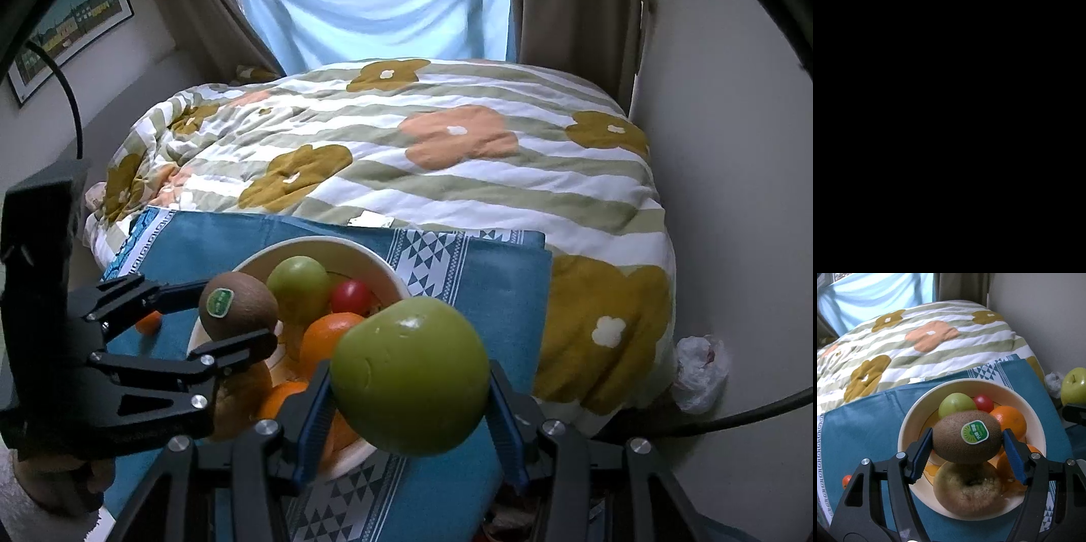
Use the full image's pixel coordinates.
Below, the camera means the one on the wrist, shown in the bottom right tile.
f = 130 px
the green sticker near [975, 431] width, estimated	0.8 in
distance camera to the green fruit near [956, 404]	6.0 in
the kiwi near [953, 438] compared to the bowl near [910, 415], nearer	the kiwi
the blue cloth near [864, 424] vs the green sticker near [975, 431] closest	the green sticker
